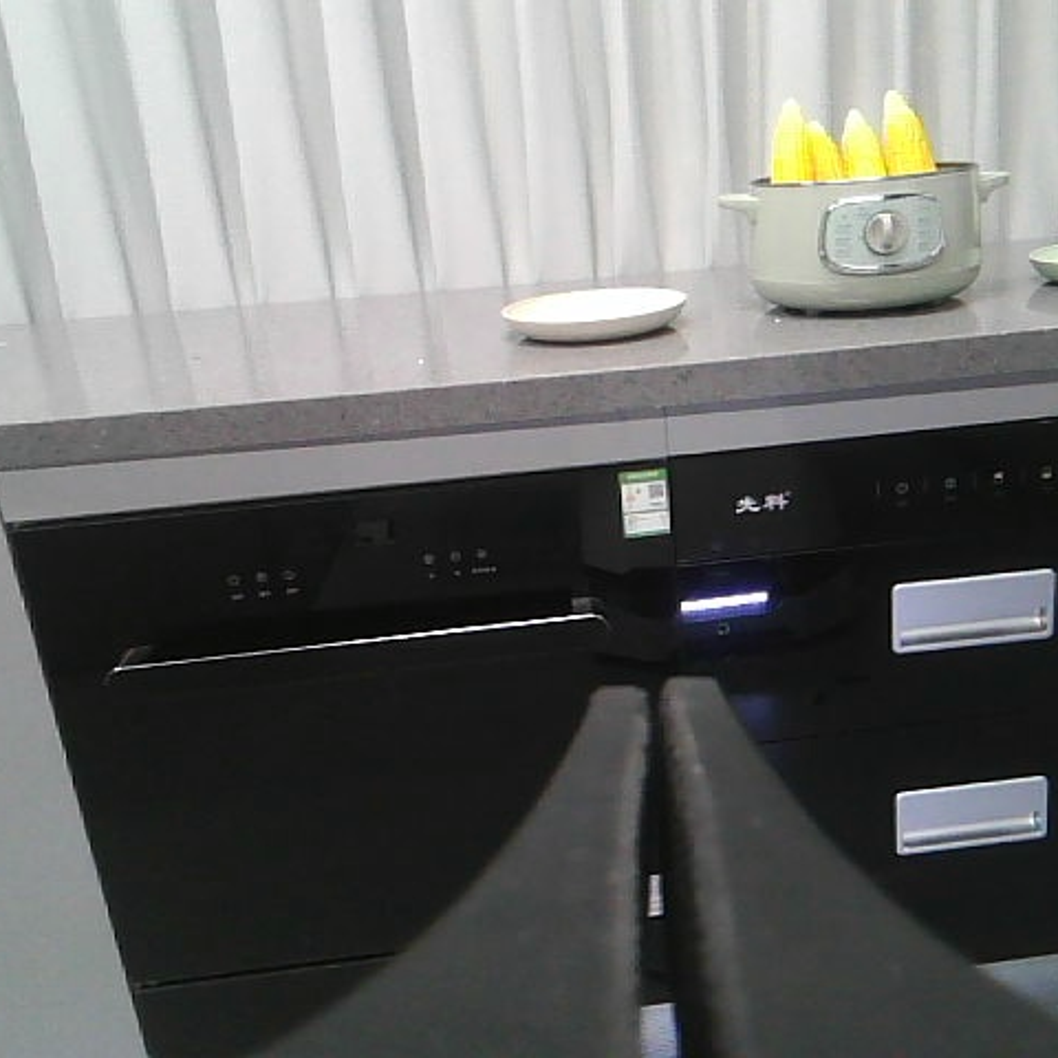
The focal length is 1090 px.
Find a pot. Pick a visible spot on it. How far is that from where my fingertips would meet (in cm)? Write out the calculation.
Where the fingertips would meet: pixel (651, 759), depth ≈ 12.0 cm
Pot: pixel (889, 241), depth ≈ 104.1 cm
Ahead = object depth - fingertip depth = 104.1 - 12.0 = 92.1 cm
Right of the fingertips ≈ 22.8 cm
Down from the fingertips ≈ -26.4 cm
Total distance = sqrt(ahead^2 + right^2 + down^2) = sqrt(92.1^2 + 22.8^2 + (-26.4)^2) = 98.5 cm
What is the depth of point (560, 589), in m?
1.03
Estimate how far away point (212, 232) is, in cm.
151.0
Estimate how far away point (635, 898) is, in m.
0.08
